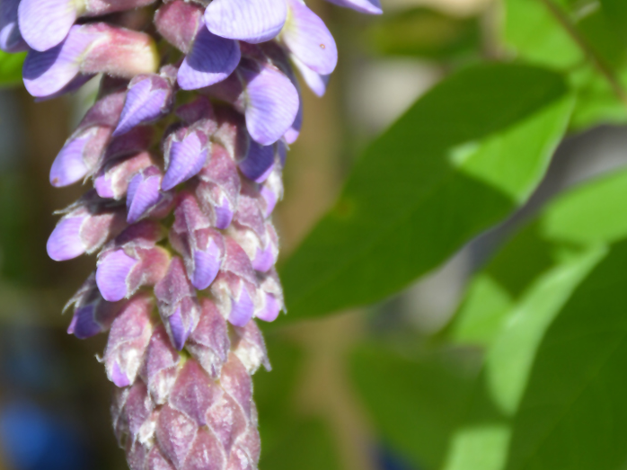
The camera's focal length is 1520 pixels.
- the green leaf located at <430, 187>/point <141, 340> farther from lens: The green leaf located at <430, 187>.
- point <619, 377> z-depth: 19.8 centimetres.
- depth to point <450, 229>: 22.0 centimetres.
